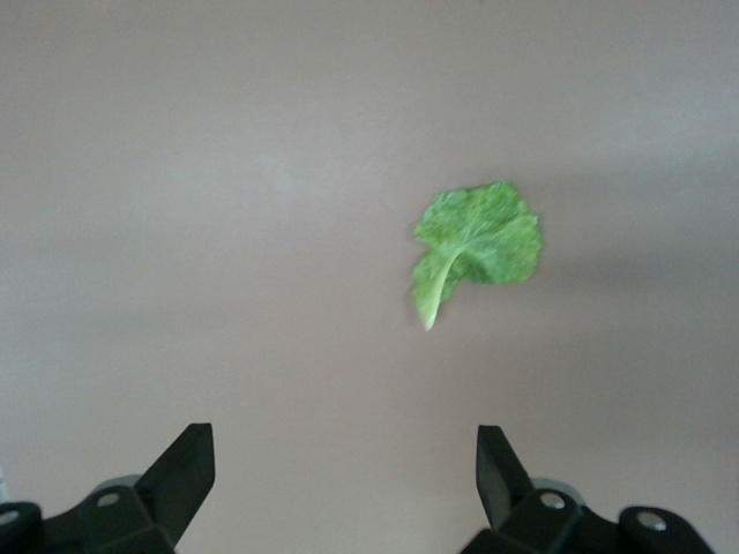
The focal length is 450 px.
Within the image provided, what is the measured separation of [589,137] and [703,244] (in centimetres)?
16.4

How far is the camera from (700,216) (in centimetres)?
45.5

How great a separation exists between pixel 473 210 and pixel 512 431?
0.876ft

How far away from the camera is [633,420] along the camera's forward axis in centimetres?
51.0

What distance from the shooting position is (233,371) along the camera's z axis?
564 mm

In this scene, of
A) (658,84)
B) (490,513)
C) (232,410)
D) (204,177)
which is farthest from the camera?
(232,410)

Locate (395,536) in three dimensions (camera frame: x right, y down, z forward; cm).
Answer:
(2.9, 33.5, 58.6)

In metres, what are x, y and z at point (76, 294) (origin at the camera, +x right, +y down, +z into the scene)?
(-0.381, 0.017, 0.570)

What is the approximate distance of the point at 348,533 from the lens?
1.950ft

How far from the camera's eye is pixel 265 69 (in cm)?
48.1

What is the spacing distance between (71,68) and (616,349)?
696 mm

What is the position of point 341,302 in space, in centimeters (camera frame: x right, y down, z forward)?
(-3.7, 2.5, 52.6)

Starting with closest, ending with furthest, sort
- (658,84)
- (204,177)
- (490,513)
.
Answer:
(490,513) < (658,84) < (204,177)

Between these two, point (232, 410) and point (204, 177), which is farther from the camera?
point (232, 410)

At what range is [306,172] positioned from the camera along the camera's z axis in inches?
19.65

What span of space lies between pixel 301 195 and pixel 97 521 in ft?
1.420

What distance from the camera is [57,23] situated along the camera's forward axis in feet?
1.644

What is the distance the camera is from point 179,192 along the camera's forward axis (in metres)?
0.523

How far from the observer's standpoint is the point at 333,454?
1.874 ft

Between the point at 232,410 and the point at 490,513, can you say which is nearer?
the point at 490,513

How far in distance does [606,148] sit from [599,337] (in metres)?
0.203

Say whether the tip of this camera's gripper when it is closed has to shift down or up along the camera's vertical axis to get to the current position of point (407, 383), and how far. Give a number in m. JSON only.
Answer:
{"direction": "down", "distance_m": 0.060}

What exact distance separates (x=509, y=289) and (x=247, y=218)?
12.18 inches

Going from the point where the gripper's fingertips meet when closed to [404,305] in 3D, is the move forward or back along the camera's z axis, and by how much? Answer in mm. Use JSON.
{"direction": "forward", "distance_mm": 353}

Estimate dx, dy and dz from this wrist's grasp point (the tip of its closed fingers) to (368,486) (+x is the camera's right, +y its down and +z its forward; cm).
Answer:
(0.5, 20.2, 41.1)

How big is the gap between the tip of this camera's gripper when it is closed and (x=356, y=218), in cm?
36.4

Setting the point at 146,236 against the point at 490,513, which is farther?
the point at 146,236
